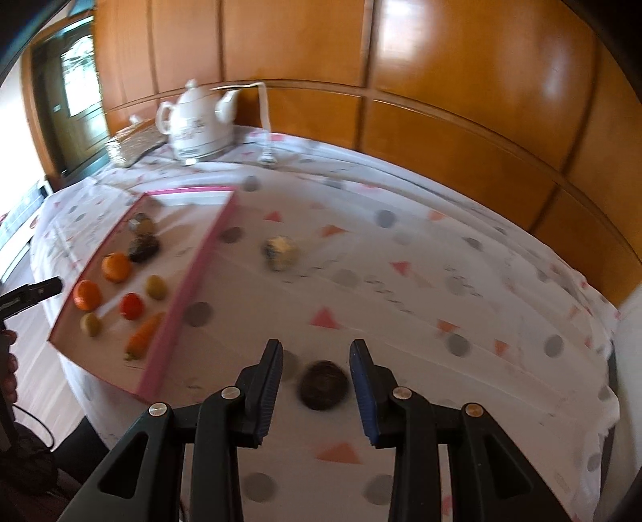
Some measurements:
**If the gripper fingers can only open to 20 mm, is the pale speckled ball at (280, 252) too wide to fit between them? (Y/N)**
Y

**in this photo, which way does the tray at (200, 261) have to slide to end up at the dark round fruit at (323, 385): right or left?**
right

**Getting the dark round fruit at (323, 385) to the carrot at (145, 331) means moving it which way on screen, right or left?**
left

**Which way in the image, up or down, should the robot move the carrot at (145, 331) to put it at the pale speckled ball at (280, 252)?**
up

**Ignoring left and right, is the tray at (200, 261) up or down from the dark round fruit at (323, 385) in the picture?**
up

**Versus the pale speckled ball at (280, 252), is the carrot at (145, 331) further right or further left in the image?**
left

